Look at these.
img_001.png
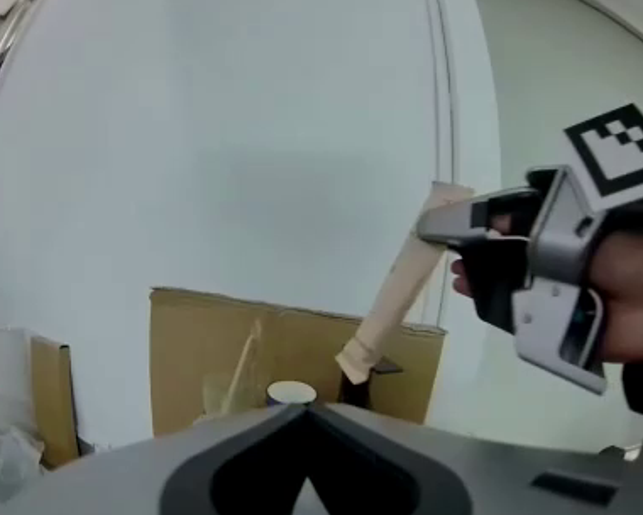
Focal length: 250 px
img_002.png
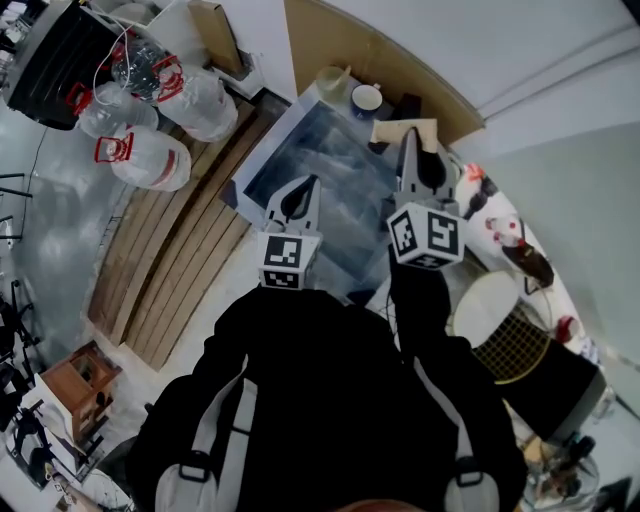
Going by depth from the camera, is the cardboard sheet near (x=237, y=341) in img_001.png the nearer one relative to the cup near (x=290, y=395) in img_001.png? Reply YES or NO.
NO

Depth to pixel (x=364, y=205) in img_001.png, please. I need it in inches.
around 19.0 inches

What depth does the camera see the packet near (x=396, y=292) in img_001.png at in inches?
around 9.3 inches

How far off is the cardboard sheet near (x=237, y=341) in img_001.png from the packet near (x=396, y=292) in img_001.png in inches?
around 13.8 inches

